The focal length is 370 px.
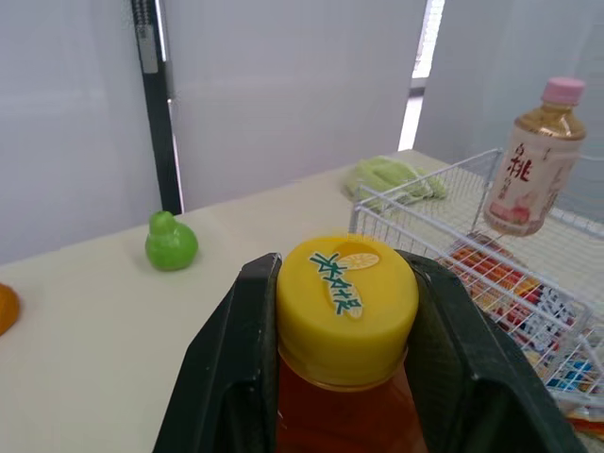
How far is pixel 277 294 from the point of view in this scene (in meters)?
0.078

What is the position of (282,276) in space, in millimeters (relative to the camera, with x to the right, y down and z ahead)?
(-5, 10, 81)

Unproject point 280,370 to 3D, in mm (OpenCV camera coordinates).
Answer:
(-5, 32, 85)

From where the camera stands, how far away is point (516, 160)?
36.2 centimetres

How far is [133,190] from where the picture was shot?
748mm

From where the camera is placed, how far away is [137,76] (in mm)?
654

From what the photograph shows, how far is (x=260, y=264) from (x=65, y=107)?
68.1 cm

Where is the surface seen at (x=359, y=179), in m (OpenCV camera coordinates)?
(0.107, -0.096, 0.728)

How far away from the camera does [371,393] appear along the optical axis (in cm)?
8.8

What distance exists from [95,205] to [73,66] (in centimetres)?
25.2

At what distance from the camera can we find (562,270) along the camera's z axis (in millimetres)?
560

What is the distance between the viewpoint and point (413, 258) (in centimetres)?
9.0

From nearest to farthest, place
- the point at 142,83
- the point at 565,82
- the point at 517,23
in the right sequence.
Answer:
the point at 565,82 → the point at 142,83 → the point at 517,23

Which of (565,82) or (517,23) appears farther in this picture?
(517,23)

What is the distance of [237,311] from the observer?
6.8 cm

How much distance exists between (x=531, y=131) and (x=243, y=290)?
0.361 meters

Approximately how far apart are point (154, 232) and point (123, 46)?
0.340 m

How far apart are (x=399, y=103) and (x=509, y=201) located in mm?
743

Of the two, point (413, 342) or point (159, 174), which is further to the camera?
point (159, 174)

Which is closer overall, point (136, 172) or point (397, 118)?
point (136, 172)

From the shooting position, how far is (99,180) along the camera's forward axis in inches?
27.46

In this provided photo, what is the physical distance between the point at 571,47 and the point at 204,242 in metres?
0.947

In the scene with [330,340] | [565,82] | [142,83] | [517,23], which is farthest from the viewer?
[517,23]
